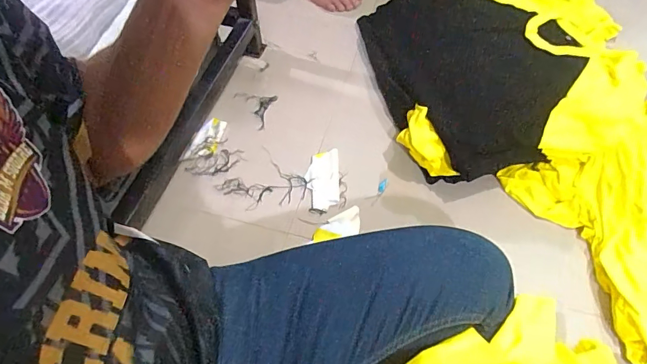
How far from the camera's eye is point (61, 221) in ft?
0.831

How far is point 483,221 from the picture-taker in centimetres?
73.5

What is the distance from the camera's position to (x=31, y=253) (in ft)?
0.753

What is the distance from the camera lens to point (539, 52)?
0.857 m

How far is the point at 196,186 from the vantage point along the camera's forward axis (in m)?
0.768

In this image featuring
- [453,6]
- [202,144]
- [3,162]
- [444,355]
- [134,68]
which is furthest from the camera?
[453,6]

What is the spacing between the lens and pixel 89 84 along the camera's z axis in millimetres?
379

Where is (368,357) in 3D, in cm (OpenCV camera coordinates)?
(5.1, 20.2, 47.0)

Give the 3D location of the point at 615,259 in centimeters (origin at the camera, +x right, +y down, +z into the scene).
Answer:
(46.5, 12.3, 65.2)

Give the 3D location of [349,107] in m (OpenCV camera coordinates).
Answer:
(0.058, -0.162, 0.892)

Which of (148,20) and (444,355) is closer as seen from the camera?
(148,20)

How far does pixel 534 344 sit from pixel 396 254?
19.1cm

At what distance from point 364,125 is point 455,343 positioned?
496mm

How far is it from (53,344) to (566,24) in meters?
1.018

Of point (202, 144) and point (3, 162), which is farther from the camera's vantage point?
point (202, 144)

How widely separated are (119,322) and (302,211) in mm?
469

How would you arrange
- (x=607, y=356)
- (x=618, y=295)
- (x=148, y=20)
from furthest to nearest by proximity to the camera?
(x=618, y=295)
(x=607, y=356)
(x=148, y=20)

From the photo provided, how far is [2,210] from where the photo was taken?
213 mm

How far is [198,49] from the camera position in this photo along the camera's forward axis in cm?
32.9

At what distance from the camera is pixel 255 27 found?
910 mm

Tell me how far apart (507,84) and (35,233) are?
91.3cm

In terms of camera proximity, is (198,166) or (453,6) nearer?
(198,166)

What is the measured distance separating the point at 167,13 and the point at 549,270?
0.673m
